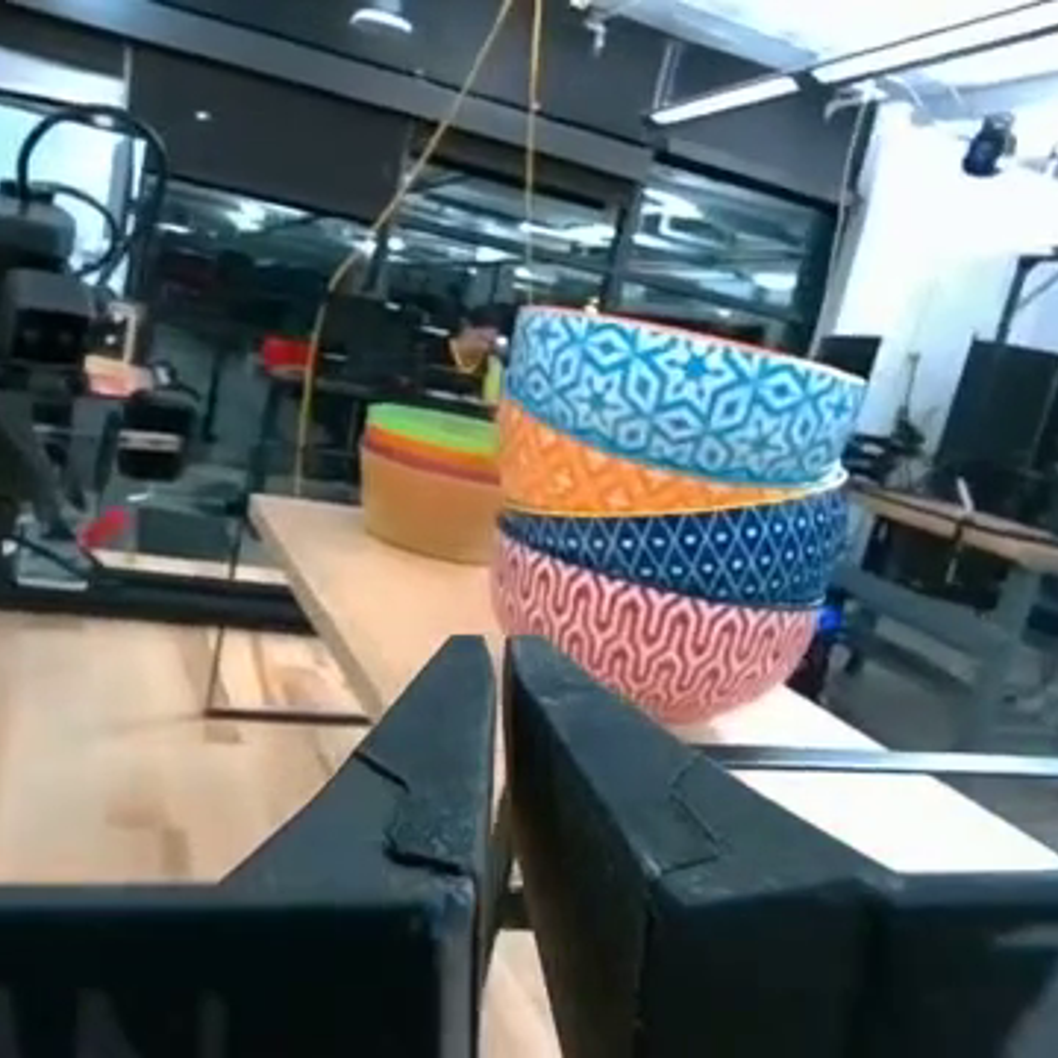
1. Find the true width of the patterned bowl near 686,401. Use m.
0.040 metres
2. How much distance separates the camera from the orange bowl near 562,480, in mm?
301 millimetres
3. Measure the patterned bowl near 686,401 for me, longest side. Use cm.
10.7 centimetres
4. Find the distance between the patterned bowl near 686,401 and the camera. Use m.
0.280 metres
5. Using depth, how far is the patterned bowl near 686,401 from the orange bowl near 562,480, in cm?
4.5 centimetres
